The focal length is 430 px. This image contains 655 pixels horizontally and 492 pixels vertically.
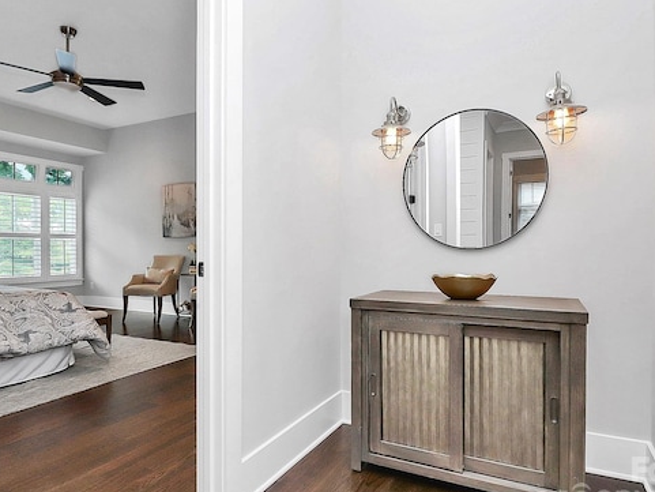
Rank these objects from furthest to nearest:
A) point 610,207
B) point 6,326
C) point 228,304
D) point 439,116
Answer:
point 6,326 > point 439,116 > point 610,207 > point 228,304

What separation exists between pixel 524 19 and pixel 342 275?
1.53m

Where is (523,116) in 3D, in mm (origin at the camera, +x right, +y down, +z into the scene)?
(914, -603, 2003)

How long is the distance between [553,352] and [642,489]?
76 cm

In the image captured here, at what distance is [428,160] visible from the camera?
2.20m

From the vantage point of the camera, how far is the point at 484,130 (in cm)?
208

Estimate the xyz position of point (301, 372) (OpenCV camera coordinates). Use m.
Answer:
(-0.12, 0.59, 2.04)

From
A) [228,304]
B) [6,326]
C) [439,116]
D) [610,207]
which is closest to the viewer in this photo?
[228,304]

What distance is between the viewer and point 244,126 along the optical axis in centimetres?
164

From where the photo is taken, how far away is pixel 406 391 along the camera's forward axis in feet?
5.93

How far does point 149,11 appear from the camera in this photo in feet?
11.4

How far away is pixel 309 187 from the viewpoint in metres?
2.10

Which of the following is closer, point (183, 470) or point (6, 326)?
point (183, 470)

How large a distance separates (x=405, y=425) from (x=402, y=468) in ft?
0.55

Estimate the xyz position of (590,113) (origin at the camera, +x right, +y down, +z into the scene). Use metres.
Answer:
(1.15, -0.58, 1.87)

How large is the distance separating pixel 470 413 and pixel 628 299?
84cm

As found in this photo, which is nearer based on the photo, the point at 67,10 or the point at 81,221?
the point at 67,10

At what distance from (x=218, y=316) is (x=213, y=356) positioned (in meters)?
0.14

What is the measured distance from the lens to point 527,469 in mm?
1580

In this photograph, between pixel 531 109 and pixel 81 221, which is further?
pixel 81 221

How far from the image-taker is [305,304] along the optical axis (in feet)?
6.82

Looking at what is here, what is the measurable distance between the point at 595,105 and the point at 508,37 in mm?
512

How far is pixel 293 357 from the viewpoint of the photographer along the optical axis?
198 cm
